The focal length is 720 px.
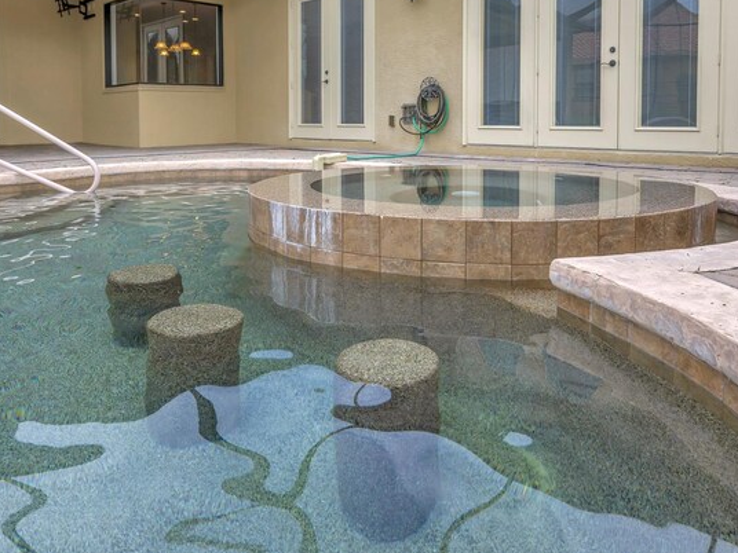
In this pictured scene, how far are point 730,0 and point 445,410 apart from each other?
550 cm

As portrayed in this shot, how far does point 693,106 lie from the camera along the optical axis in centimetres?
612

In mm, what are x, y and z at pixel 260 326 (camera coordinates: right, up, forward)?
(-356, -166, 2362)

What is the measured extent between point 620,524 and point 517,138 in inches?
258

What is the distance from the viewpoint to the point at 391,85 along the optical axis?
851 cm

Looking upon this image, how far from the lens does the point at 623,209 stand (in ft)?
9.68

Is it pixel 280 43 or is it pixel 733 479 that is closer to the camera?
pixel 733 479

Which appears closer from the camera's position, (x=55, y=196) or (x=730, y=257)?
(x=730, y=257)

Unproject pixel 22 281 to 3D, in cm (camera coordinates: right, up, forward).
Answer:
(-143, -2, 295)

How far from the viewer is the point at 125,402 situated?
1749 millimetres

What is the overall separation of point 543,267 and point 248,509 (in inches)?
70.7

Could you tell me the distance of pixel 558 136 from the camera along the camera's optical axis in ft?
23.2

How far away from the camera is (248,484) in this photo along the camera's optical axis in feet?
4.50

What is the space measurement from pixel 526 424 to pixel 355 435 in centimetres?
39

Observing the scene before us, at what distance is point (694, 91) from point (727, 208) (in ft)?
8.82

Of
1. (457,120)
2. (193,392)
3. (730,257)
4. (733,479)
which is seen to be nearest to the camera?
(733,479)

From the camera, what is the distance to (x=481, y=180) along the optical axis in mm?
4411

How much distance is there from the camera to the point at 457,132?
26.2 feet

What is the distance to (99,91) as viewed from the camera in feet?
35.8

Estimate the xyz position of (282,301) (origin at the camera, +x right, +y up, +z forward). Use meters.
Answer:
(-0.32, -0.09, 2.66)

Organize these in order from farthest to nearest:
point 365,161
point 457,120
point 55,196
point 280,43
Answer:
point 280,43 → point 457,120 → point 365,161 → point 55,196

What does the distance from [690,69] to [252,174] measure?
397cm

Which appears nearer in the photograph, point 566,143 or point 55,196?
point 55,196
